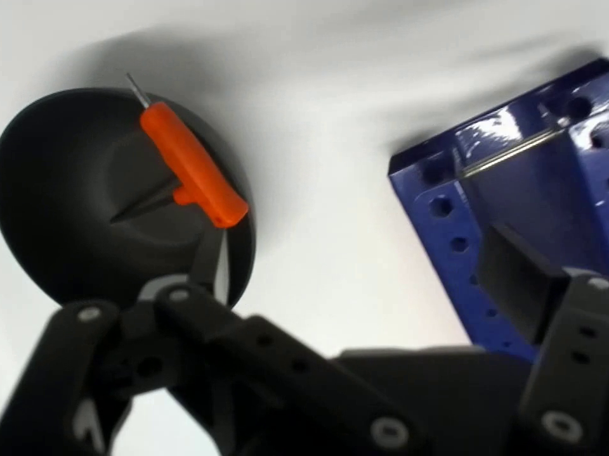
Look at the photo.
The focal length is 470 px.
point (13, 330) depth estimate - 476 mm
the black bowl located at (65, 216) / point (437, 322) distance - 297 mm
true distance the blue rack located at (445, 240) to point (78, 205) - 274 mm
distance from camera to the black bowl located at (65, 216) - 353 mm
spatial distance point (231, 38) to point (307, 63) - 55 mm
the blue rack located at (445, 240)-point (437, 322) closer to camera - the blue rack located at (445, 240)
